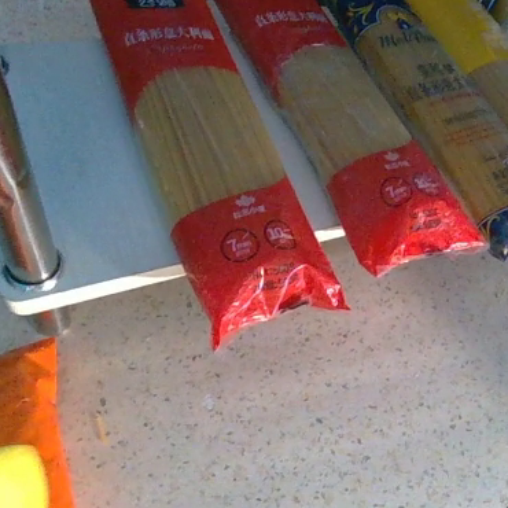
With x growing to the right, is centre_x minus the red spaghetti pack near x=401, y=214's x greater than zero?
no

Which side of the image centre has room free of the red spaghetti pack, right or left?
left

